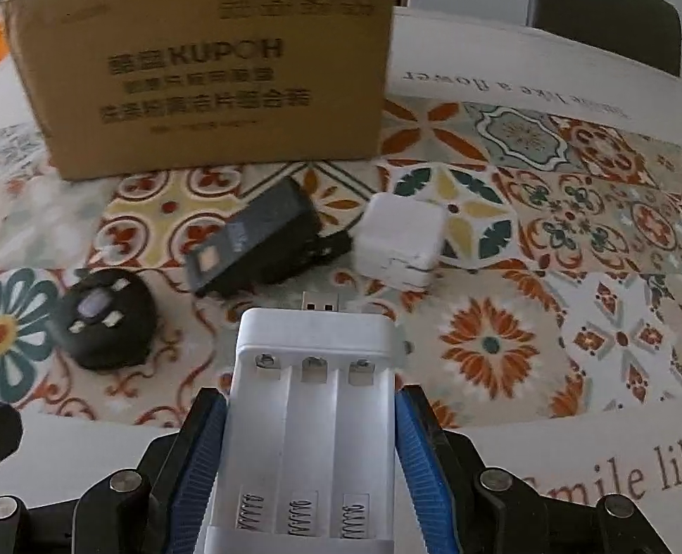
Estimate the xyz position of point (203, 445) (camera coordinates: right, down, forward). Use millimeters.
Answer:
(-30, 38, 88)

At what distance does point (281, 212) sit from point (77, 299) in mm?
108

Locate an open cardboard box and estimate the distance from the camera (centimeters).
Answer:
[205, 65], 21.8 centimeters

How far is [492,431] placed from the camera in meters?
0.181

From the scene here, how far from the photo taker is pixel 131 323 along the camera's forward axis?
0.178m

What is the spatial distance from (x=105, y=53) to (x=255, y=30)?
0.289 feet

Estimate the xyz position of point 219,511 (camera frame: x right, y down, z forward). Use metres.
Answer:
(-0.029, 0.058, 0.093)

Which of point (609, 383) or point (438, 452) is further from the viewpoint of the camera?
point (609, 383)

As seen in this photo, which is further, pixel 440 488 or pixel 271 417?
pixel 271 417

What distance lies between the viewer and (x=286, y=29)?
0.679 ft

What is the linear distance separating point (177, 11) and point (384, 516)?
0.241 meters

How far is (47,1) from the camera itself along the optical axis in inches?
6.33

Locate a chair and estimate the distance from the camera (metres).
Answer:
[607,8], 0.543 metres

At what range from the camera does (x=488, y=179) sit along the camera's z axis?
0.294m

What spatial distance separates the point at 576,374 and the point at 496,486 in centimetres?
16.1

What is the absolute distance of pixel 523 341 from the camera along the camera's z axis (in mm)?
212

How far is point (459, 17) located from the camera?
54.5 cm

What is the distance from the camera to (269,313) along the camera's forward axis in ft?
0.414

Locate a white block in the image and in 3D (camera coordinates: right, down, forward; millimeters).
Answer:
(399, 241), at (29, -18, 212)

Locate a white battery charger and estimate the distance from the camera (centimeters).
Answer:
[307,438], 10.9 centimeters

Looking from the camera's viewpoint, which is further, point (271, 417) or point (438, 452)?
point (271, 417)
